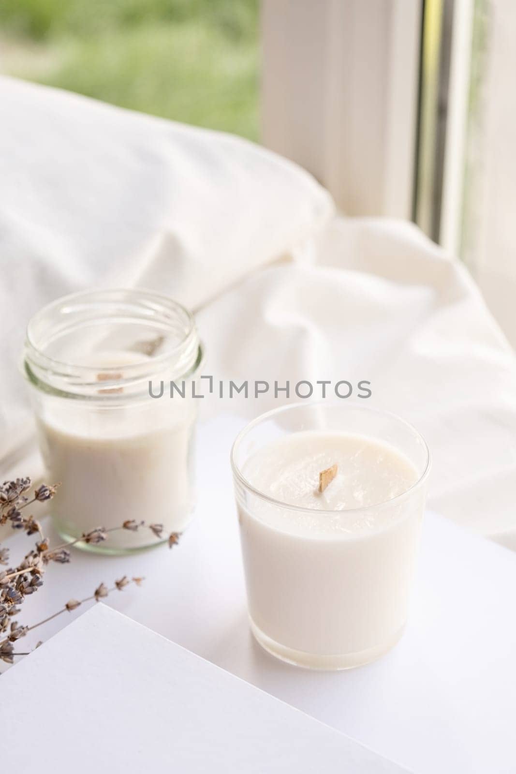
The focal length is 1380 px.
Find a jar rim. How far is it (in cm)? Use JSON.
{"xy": [133, 370], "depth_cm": 57.6}
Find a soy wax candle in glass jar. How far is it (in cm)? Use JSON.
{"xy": [329, 528], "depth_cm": 50.6}
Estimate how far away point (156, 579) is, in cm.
57.8
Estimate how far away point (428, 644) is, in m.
0.540
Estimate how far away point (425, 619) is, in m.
0.552
